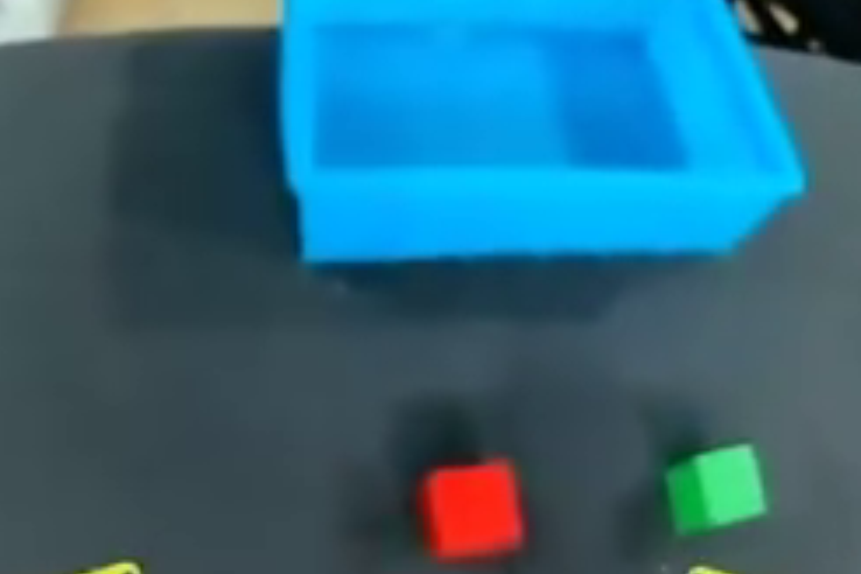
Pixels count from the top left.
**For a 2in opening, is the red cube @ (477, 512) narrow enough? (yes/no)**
yes

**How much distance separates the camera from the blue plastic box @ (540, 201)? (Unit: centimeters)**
roughly 29.7cm

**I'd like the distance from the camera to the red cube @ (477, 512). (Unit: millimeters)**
roughly 263mm

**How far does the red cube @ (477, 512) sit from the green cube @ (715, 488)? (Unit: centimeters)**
roughly 10.2cm

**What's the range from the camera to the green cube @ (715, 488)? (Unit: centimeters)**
roughly 28.0cm

